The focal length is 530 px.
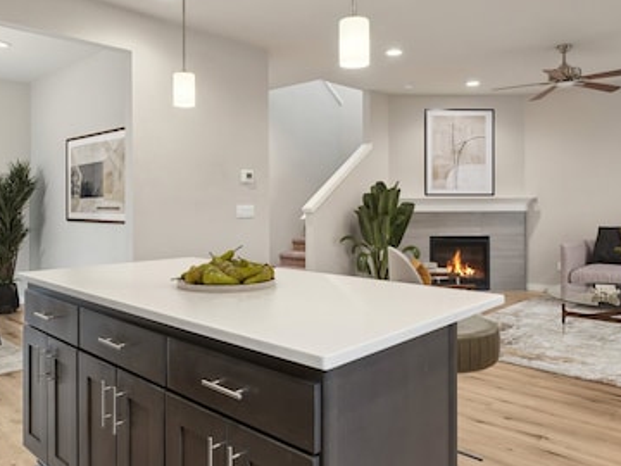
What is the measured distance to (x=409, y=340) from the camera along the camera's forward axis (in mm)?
1415

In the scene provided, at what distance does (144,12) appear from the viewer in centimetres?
380

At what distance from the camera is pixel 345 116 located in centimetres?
811

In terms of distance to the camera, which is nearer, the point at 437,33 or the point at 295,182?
the point at 437,33

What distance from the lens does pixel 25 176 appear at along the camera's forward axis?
19.1ft

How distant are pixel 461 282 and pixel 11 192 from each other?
18.4 feet

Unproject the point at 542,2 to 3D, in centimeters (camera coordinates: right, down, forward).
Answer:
(167, -166, 377)

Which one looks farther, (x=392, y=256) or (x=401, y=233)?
(x=401, y=233)

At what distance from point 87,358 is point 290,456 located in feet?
3.47

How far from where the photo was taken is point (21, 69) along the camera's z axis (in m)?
5.66

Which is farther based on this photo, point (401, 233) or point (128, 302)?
point (401, 233)

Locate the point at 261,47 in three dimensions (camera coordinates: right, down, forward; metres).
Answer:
(-0.44, -1.67, 4.71)

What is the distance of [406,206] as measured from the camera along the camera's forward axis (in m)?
6.39

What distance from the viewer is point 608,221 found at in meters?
6.60

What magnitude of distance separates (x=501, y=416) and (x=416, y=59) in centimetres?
359

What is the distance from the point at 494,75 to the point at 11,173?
5.53 metres

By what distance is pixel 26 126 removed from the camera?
248 inches

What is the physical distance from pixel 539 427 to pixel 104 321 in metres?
2.35

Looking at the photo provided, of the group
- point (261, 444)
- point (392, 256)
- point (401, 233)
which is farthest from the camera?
point (401, 233)

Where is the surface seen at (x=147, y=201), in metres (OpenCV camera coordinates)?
(-1.20, -0.24, 3.87)

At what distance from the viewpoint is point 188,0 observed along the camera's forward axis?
3.61m

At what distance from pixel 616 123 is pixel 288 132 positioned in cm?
414

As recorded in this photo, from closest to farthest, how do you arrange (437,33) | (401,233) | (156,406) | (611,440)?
(156,406) → (611,440) → (437,33) → (401,233)
